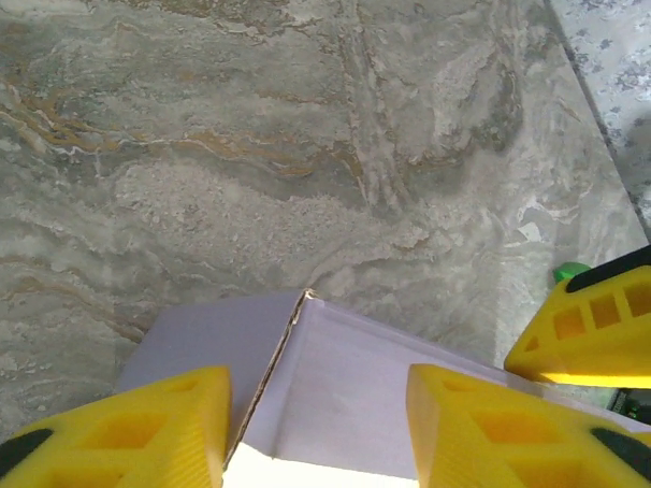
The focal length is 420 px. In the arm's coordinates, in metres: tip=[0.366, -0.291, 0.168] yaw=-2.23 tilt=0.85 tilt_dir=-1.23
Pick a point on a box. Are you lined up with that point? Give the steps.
Box: at (320, 370)
Spot straight below the gripper: (305, 386)
Error right in the image ≈ 0.004 m
Error up in the image ≈ 0.003 m
Image right, in the arm's axes = (cos(yaw), sin(yaw)) = (cos(-2.23), sin(-2.23)) = (-0.612, -0.790)
Image up, in the arm's axes = (-sin(yaw), cos(yaw)) = (0.790, -0.612)
Move = error right × image right + error up × image up = 0.004 × (-0.612, -0.790) + 0.003 × (0.790, -0.612) = (0.000, -0.005) m
New position = tip + move = (0.366, -0.291) + (0.000, -0.005) = (0.366, -0.296) m
Distance to move = √(0.000² + (-0.005)²) = 0.005 m
Lined up (within 0.02 m)? 0.005 < 0.02, so yes
